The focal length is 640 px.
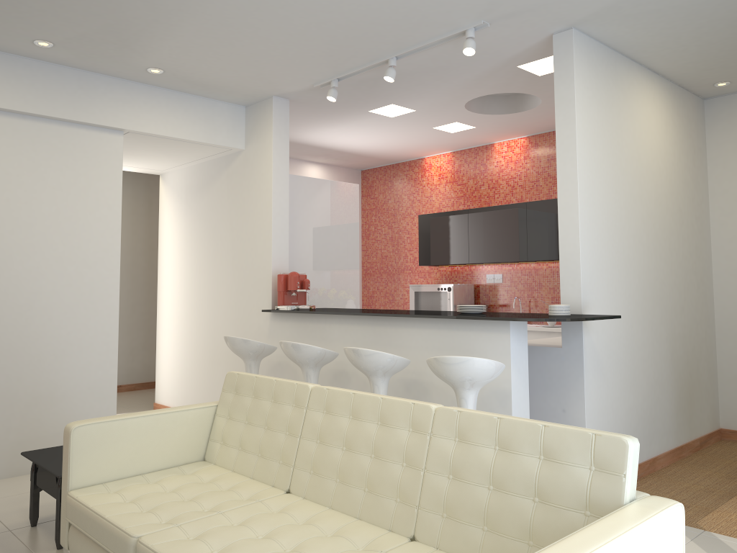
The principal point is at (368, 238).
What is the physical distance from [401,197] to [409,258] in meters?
0.88

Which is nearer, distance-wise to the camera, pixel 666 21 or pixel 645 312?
pixel 666 21

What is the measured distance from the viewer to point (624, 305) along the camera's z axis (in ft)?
15.4

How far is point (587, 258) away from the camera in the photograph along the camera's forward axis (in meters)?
4.36

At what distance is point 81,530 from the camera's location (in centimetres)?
283

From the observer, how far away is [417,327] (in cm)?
448

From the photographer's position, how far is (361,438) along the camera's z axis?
2732mm

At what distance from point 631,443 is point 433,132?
571 centimetres

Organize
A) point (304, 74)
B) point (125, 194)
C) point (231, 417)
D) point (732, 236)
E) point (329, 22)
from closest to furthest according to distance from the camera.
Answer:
1. point (231, 417)
2. point (329, 22)
3. point (304, 74)
4. point (732, 236)
5. point (125, 194)

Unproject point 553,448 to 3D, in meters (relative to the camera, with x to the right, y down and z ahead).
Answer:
(0.61, 0.70, 2.11)

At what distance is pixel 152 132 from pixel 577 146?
11.7 ft

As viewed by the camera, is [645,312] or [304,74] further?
[304,74]

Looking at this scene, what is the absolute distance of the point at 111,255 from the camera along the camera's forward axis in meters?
5.38

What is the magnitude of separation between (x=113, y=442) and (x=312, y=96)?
3.73m

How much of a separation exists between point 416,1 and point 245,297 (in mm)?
3276

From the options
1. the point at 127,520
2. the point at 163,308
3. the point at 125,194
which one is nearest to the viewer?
the point at 127,520

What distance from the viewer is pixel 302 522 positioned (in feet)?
8.64

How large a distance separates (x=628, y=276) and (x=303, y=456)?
2.98 meters

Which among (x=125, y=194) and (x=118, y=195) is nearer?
(x=118, y=195)

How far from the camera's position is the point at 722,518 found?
3.84m

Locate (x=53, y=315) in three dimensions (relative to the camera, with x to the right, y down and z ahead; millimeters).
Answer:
(-2488, 602, 5035)

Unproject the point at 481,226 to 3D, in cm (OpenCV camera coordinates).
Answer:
(133, -15, 753)

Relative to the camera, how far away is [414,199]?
28.9ft
